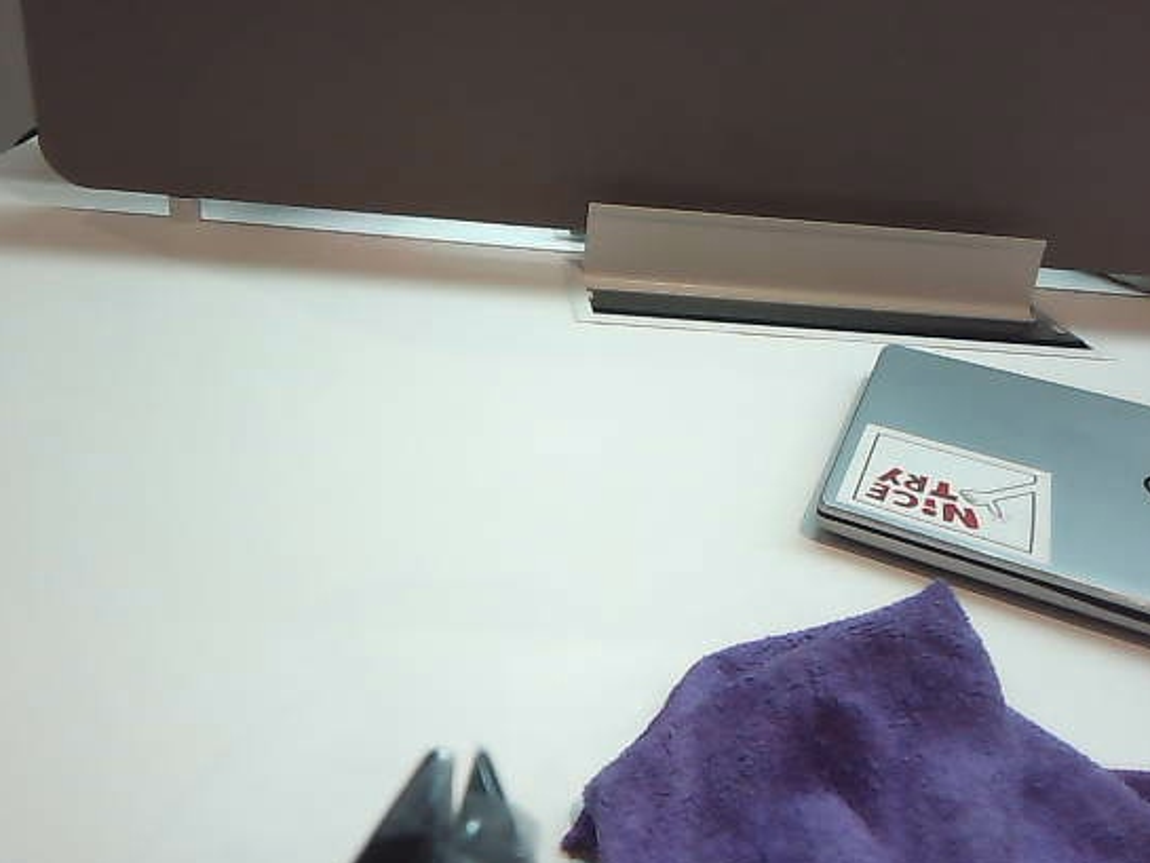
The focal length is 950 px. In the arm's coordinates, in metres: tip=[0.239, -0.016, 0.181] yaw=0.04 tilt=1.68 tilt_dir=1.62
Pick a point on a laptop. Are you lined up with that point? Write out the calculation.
Laptop: pixel (1051, 492)
Spot straight below the gripper: below the picture
Gap right in the picture ≈ 0.259 m
Gap up in the picture ≈ 0.341 m
Picture right, in the arm's axes = (cos(yaw), sin(yaw)) = (cos(0.04), sin(0.04)) = (0.999, 0.040)
Picture up, in the arm's axes = (-sin(yaw), cos(yaw)) = (-0.040, 0.999)
Move = gap right × picture right + gap up × picture up = 0.259 × (0.999, 0.040) + 0.341 × (-0.040, 0.999) = (0.245, 0.351) m
Goal = tip + move = (0.239, -0.016) + (0.245, 0.351) = (0.484, 0.335) m
Distance to move = √(0.245² + 0.351²) = 0.428 m
Lined up (within 0.02 m)? 0.428 ≥ 0.02, so no
